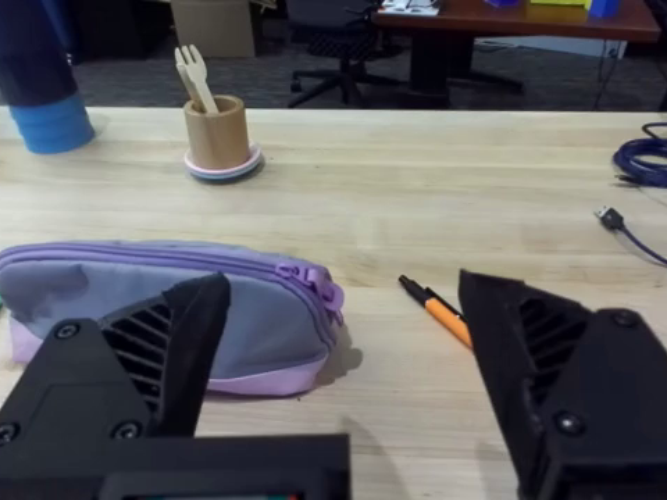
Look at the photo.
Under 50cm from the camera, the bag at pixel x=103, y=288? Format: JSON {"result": true}
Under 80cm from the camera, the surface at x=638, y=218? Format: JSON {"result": true}
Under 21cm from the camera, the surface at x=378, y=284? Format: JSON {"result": false}
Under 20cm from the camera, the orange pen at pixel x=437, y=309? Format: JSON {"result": false}
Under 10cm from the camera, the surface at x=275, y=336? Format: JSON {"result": false}
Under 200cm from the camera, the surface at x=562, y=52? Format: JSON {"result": false}
